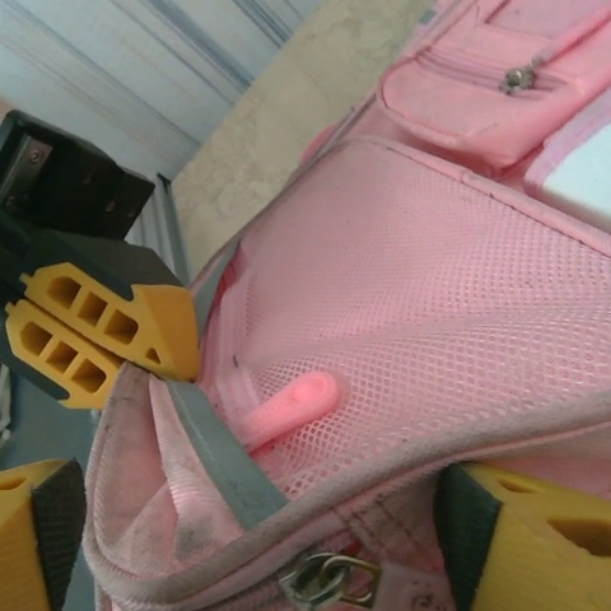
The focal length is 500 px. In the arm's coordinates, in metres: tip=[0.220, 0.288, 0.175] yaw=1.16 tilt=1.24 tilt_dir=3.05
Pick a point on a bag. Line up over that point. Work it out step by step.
Bag: pixel (502, 70)
Going straight down, the gripper lands at: (289, 493)
Gap right in the picture: about 0.065 m
Gap up in the picture: about 0.165 m
Picture right, in the arm's axes = (cos(yaw), sin(yaw)) = (cos(1.16), sin(1.16)) = (0.399, 0.917)
Picture up, in the arm's axes = (-sin(yaw), cos(yaw)) = (-0.917, 0.399)
Move = gap right * picture right + gap up * picture up = 0.065 * (0.399, 0.917) + 0.165 * (-0.917, 0.399) = (-0.125, 0.125) m
Goal = tip + move = (0.220, 0.288) + (-0.125, 0.125) = (0.095, 0.413) m
Length of the move = sqrt((-0.125)^2 + 0.125^2) = 0.177 m
Lined up already (within 0.02 m)? 0.177 >= 0.02, so no
